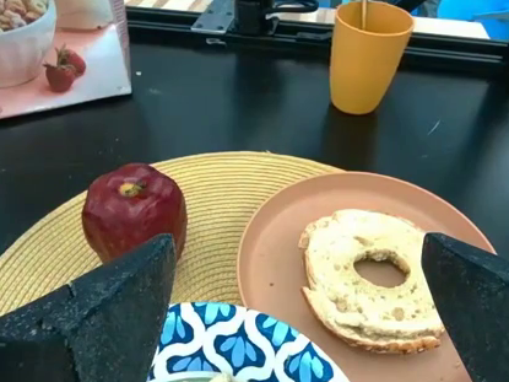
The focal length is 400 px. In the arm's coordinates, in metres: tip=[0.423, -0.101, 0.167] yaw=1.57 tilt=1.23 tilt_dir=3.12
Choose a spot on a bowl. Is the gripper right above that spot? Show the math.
Bowl: at (234, 354)
Going straight down, the gripper lands: below the picture
Error right in the picture ~ -0.019 m
Error up in the picture ~ 0.038 m
Picture right, in the arm's axes = (cos(yaw), sin(yaw)) = (cos(1.57), sin(1.57)) = (0.001, 1.000)
Picture up, in the arm's axes = (-sin(yaw), cos(yaw)) = (-1.000, 0.001)
Move = error right * picture right + error up * picture up = -0.019 * (0.001, 1.000) + 0.038 * (-1.000, 0.001) = (-0.038, -0.019) m
Goal = tip + move = (0.423, -0.101) + (-0.038, -0.019) = (0.385, -0.120) m
Distance to move = sqrt((-0.038)**2 + (-0.019)**2) = 0.042 m
Lined up (within 0.02 m)? 0.042 >= 0.02, so no
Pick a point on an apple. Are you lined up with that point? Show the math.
Apple: at (134, 208)
Going straight down, the gripper lands: below the picture
Error right in the picture ~ -0.082 m
Error up in the picture ~ 0.099 m
Picture right, in the arm's axes = (cos(yaw), sin(yaw)) = (cos(1.57), sin(1.57)) = (0.001, 1.000)
Picture up, in the arm's axes = (-sin(yaw), cos(yaw)) = (-1.000, 0.001)
Move = error right * picture right + error up * picture up = -0.082 * (0.001, 1.000) + 0.099 * (-1.000, 0.001) = (-0.099, -0.082) m
Goal = tip + move = (0.423, -0.101) + (-0.099, -0.082) = (0.324, -0.183) m
Distance to move = sqrt((-0.099)**2 + (-0.082)**2) = 0.129 m
Lined up (within 0.02 m)? 0.129 >= 0.02, so no
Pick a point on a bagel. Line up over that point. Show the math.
Bagel: at (373, 279)
Going straight down, the gripper lands: below the picture
Error right in the picture ~ 0.076 m
Error up in the picture ~ 0.102 m
Picture right, in the arm's axes = (cos(yaw), sin(yaw)) = (cos(1.57), sin(1.57)) = (0.001, 1.000)
Picture up, in the arm's axes = (-sin(yaw), cos(yaw)) = (-1.000, 0.001)
Move = error right * picture right + error up * picture up = 0.076 * (0.001, 1.000) + 0.102 * (-1.000, 0.001) = (-0.102, 0.076) m
Goal = tip + move = (0.423, -0.101) + (-0.102, 0.076) = (0.321, -0.025) m
Distance to move = sqrt((-0.102)**2 + 0.076**2) = 0.127 m
Already lined up (within 0.02 m)? 0.127 >= 0.02, so no
